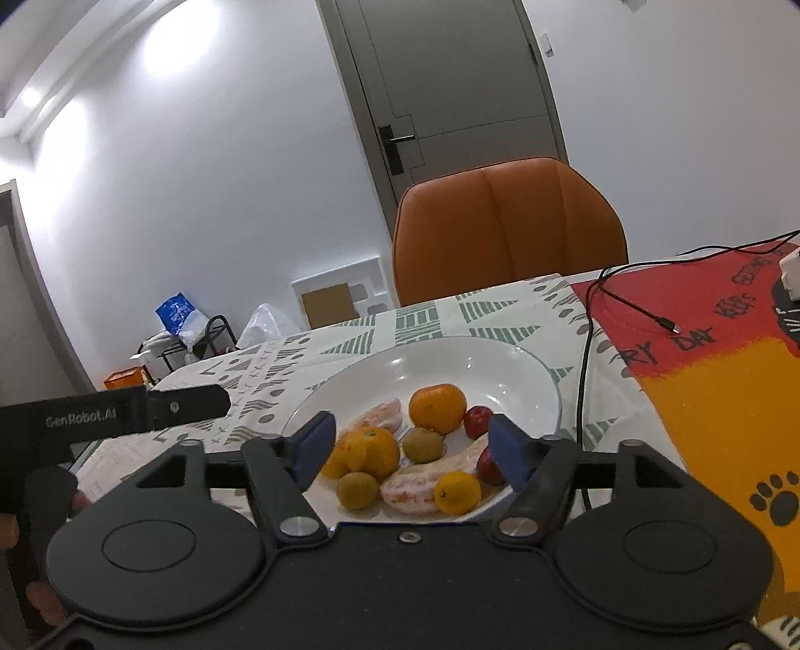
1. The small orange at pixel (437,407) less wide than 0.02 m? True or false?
false
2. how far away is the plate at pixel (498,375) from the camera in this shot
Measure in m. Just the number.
0.288
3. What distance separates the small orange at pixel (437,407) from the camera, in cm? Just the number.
25.9
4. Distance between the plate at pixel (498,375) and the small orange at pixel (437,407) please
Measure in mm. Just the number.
61
